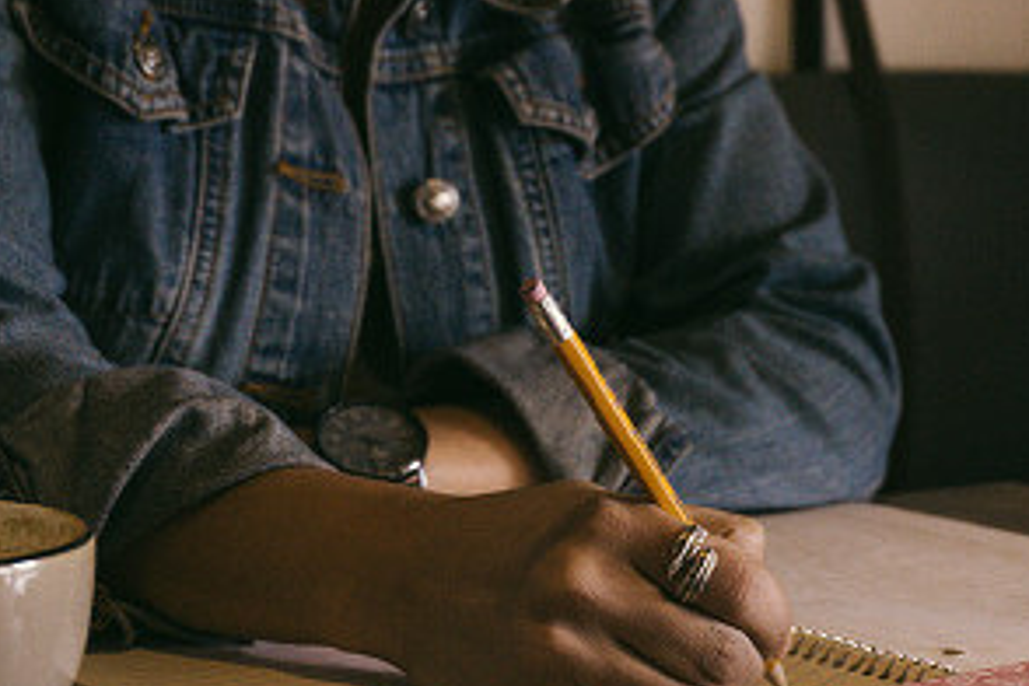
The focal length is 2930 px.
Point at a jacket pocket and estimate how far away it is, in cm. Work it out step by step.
Location: (593, 82)
Edges: (502, 92), (673, 75)
Span in pixels = sqrt((673 - 502)^2 + (92 - 75)^2) = 172 px
Physical span: about 8.1 cm
Depth = focal length * physical span / span in pixels = 2930 * 8.1 / 172 = 138.0 cm
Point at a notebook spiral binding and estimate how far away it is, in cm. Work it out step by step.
Location: (862, 656)
Edges: (792, 642), (953, 673)
Span in pixels = sqrt((953 - 792)^2 + (673 - 642)^2) = 164 px
Physical span: about 5.3 cm
Depth = focal length * physical span / span in pixels = 2930 * 5.3 / 164 = 94.7 cm
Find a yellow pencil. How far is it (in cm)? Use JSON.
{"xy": [617, 421], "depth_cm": 91.2}
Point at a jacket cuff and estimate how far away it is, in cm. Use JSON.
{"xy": [131, 449], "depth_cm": 99.2}
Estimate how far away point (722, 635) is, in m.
0.881
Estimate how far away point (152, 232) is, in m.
1.222
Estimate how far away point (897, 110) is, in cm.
188.3
